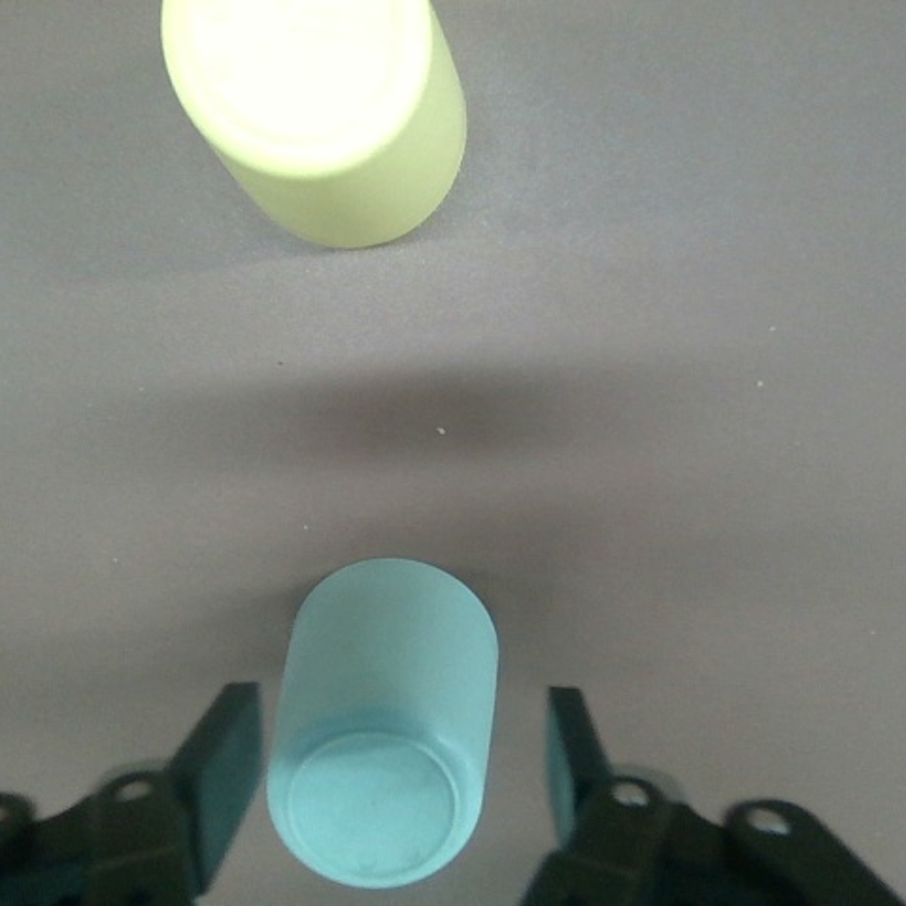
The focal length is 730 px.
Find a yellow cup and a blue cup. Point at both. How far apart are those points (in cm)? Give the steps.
Yellow cup: at (327, 102), depth ≈ 15.1 cm
Blue cup: at (389, 674), depth ≈ 18.6 cm
Gap in the image plane ≈ 13.0 cm
Depth gap = 18.6 - 15.1 = 3.5 cm
Straight-line distance = √(gap in the image plane² + depth gap²) = √(13.0² + 3.5²) = 13.5 cm
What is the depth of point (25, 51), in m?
0.22
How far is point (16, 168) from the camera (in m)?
0.23
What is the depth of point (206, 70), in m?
0.15
